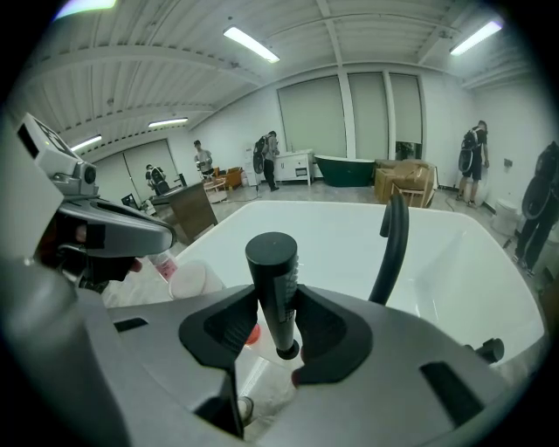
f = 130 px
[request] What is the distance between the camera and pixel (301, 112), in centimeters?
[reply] 268.4 cm
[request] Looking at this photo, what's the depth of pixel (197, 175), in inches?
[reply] 199.5 in
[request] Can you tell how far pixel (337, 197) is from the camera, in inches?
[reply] 87.2 in
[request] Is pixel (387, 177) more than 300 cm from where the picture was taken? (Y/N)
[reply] N
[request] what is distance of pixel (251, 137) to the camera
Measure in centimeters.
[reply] 352.7 cm
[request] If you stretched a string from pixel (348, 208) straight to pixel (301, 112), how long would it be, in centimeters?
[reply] 331.5 cm
